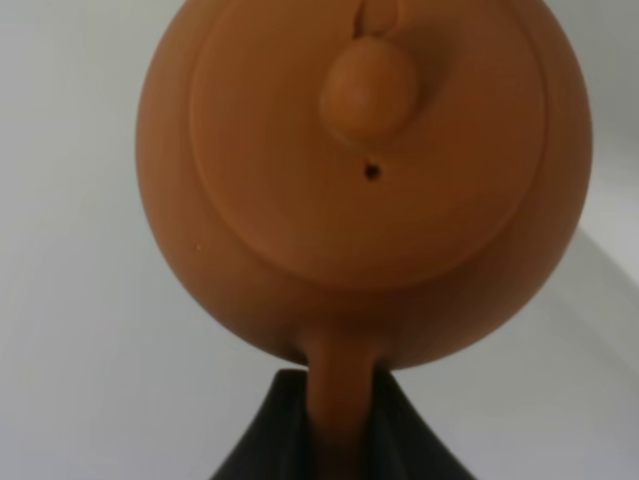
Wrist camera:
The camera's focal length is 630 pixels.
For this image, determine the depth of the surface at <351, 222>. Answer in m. Looks like 0.091m.
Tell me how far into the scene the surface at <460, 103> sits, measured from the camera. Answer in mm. Estimated at 96mm.
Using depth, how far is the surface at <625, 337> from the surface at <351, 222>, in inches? Best guess: 10.8in.
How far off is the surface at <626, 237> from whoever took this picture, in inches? About 10.9in.
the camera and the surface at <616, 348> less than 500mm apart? Yes.
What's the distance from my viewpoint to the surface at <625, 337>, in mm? Approximately 316mm.
